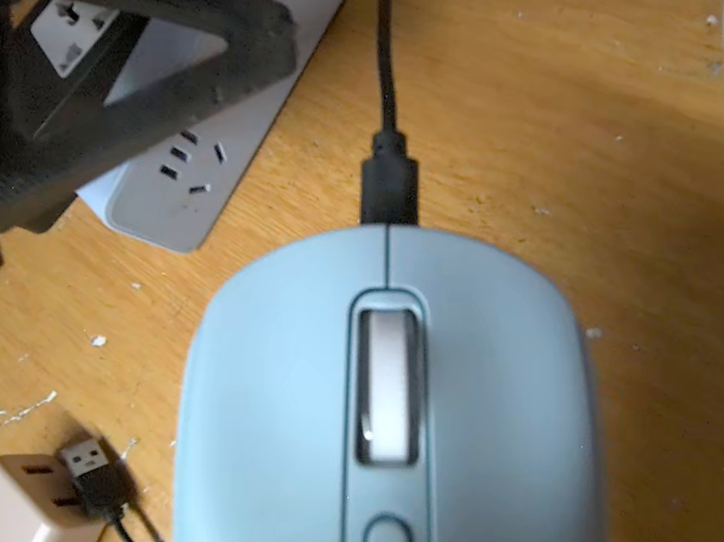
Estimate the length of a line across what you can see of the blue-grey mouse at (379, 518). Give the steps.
Physical size: about 5.4 cm
Edges: (175, 518), (603, 518)
Apparent size = 603 - 175 = 428 px
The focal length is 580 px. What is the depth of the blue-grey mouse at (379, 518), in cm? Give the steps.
Distance = focal length * physical size / apparent size = 580 * 5.4 / 428 = 7.3 cm
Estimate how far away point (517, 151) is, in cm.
17.6
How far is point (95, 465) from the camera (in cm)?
20.4
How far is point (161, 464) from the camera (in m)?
0.202
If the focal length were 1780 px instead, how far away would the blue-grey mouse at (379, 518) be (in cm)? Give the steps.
Distance = focal length * physical size / apparent size = 1780 * 5.4 / 428 = 22.5 cm
